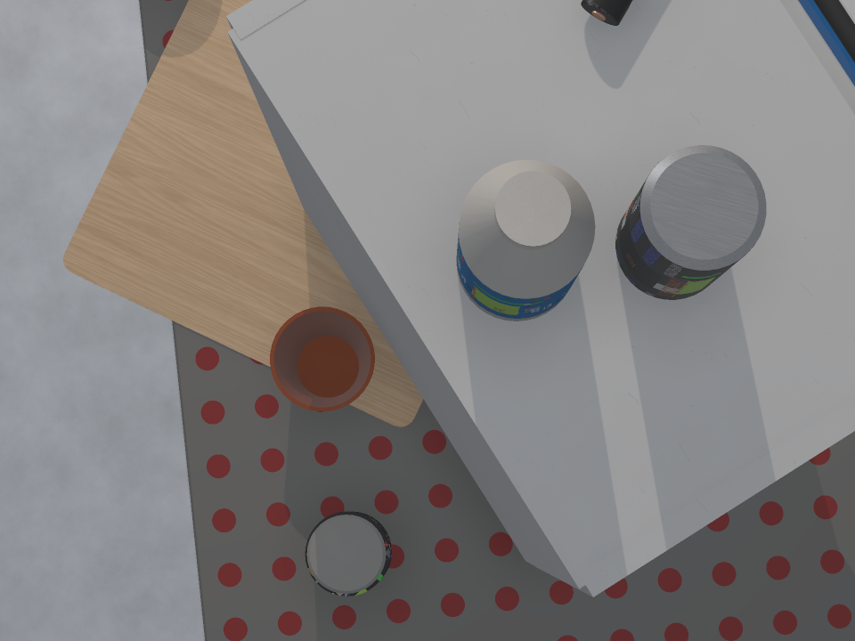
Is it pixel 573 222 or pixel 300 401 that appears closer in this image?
pixel 573 222

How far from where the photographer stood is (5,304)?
232.6cm

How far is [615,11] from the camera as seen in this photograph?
103.3cm

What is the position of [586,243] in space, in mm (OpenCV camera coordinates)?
(66, -32, 908)

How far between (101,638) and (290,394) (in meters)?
0.814

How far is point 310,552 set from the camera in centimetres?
152.9

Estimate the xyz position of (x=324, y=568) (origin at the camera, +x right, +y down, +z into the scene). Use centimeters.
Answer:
(-7.2, 17.4, 152.8)

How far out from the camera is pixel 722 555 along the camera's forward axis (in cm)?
164.1

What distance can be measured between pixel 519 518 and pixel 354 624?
44.4 cm

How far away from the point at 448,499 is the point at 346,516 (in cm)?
13.5

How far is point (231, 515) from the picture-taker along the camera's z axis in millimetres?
1645

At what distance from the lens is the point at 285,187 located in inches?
65.56

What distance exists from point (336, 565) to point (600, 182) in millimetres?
559

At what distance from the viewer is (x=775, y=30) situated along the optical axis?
1.051 m

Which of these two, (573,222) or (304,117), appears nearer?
(573,222)

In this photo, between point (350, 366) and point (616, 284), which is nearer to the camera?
point (616, 284)

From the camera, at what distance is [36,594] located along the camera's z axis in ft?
7.540
